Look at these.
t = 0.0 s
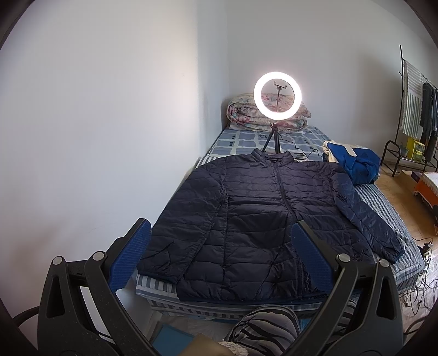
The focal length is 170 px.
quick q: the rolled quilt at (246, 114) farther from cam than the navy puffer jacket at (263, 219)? Yes.
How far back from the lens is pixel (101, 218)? Looks like 285 mm.
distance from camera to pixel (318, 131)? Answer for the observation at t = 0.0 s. It's 1499 mm away.
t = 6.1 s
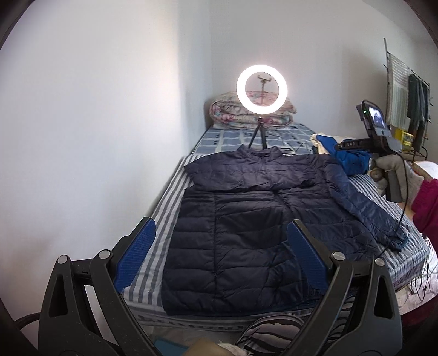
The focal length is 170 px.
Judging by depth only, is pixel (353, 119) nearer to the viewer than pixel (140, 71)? No.
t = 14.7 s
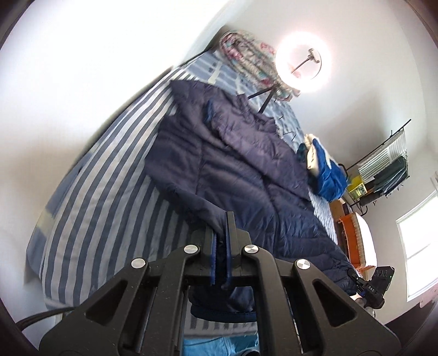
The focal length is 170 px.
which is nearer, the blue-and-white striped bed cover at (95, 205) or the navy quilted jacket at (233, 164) Going with the blue-and-white striped bed cover.
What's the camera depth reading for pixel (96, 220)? It's 181 mm away.
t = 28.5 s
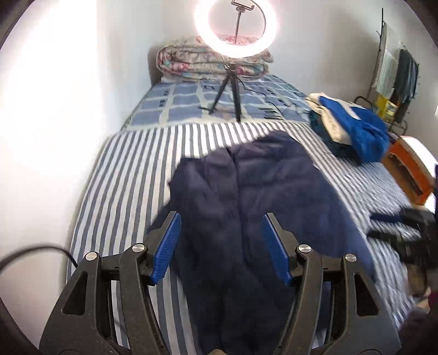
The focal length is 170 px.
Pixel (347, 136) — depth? Close to 367 mm.
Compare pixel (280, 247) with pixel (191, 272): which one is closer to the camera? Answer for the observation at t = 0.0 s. Pixel (191, 272) is in front.
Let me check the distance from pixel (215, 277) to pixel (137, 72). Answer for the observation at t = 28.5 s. Looks like 885 mm.
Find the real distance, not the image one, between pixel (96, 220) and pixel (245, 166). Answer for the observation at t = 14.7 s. Close to 341 mm.
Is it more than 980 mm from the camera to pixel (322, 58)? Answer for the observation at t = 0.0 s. Yes.
